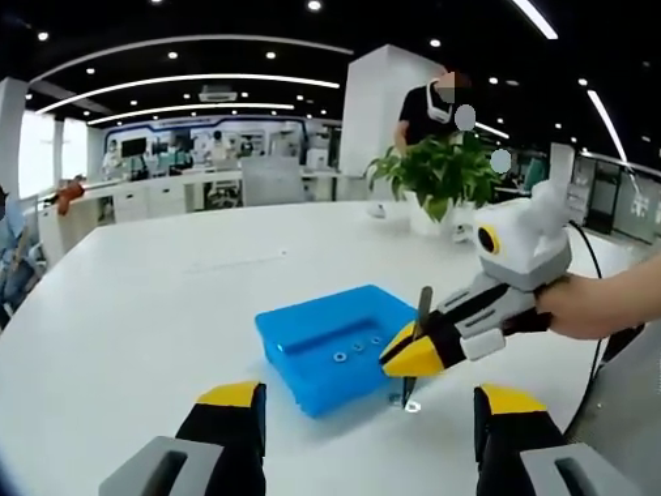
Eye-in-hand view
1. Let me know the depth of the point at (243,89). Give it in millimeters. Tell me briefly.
Maybe 4594mm.
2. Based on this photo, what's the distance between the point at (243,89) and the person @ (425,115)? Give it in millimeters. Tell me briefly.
I get 4476mm.
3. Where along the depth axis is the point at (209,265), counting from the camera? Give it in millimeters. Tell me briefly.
The camera is 542mm from the point at (209,265).
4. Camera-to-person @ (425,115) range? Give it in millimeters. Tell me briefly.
That's 1527mm.
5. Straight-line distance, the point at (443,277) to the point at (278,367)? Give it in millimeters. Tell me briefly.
I'd say 392mm.
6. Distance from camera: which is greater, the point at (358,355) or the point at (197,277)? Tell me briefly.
My answer is the point at (197,277).
